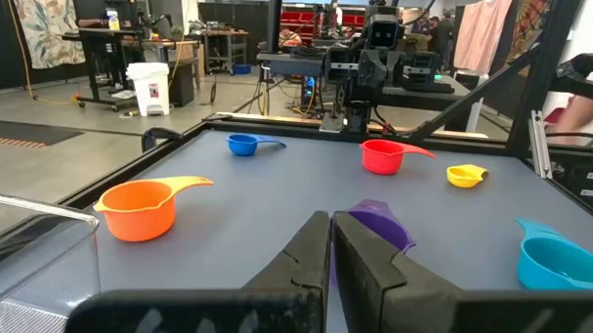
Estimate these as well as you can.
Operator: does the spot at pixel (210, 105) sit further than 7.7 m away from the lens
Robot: No.
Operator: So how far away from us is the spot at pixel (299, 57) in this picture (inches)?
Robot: Approximately 45.2 in.
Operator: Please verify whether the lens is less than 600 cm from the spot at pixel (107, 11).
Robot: Yes.
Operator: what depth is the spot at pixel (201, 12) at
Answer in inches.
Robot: Approximately 200.7 in.
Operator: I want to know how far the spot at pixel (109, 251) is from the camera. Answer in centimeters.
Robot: Approximately 34.9 cm.
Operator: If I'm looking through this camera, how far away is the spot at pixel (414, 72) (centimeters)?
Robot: Approximately 54.8 cm.
